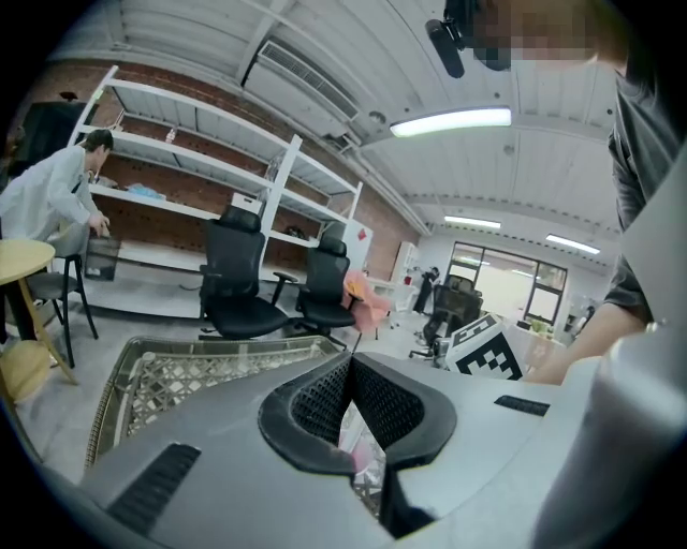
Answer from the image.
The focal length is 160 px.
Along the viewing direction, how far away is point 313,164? ~1446 mm
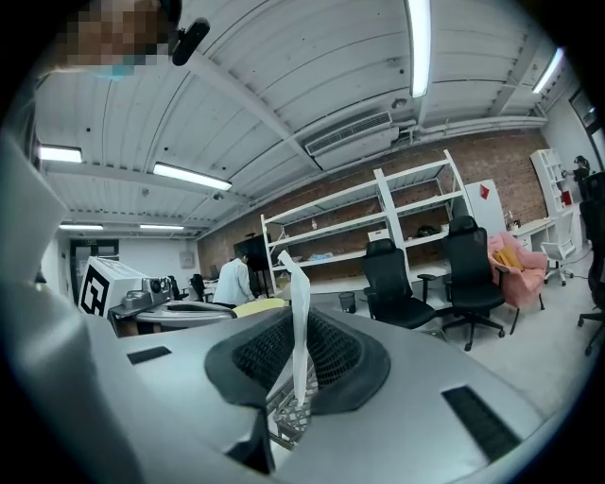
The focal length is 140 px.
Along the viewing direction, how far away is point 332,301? ~2349 mm
